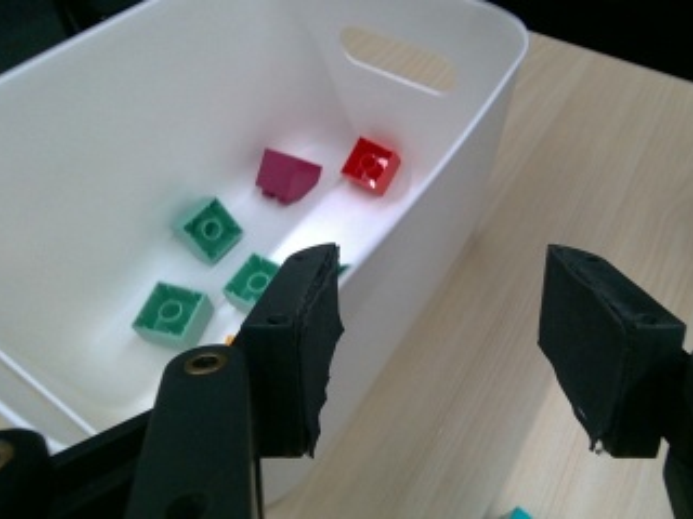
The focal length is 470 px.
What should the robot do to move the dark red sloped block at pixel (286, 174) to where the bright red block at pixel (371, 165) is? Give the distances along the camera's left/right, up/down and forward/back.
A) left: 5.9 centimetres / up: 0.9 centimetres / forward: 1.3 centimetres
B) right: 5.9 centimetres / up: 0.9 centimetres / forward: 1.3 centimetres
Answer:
B
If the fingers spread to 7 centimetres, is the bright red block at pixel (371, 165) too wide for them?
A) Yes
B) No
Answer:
B
